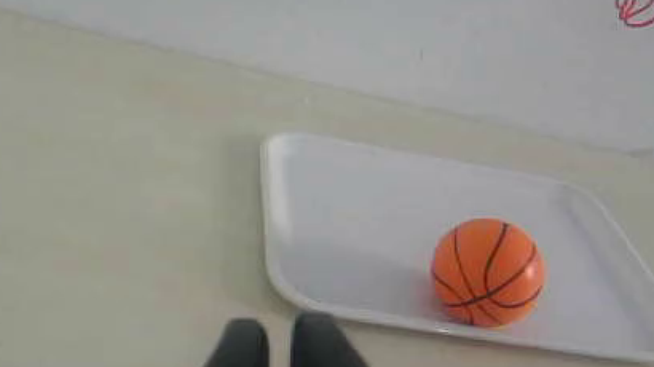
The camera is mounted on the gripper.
The orange ball at pixel (488, 270) and the white tray at pixel (354, 211): which is further from the camera?
the white tray

Do you know how wide the orange ball at pixel (488, 270) is?
5.9 cm

